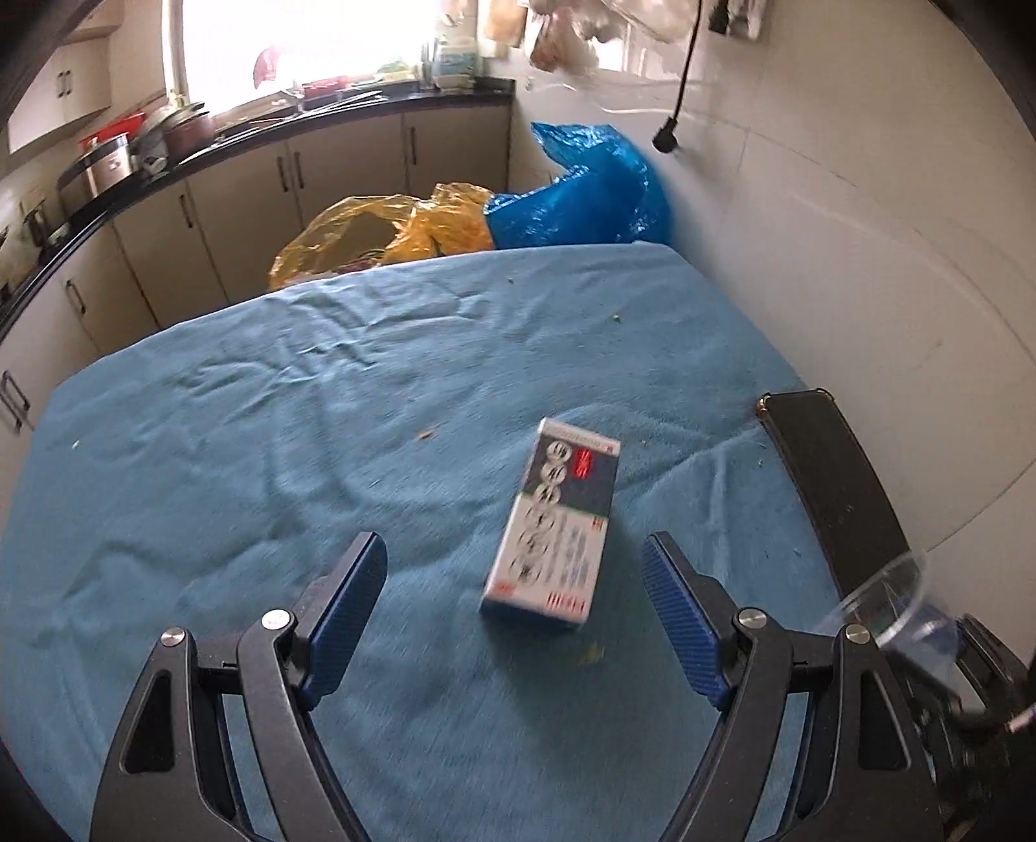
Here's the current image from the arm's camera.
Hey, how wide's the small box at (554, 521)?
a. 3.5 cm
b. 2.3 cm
a

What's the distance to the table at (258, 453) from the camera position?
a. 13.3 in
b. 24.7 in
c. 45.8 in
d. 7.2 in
d

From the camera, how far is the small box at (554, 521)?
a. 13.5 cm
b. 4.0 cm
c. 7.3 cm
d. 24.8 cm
a

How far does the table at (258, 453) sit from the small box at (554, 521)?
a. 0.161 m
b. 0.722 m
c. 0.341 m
a

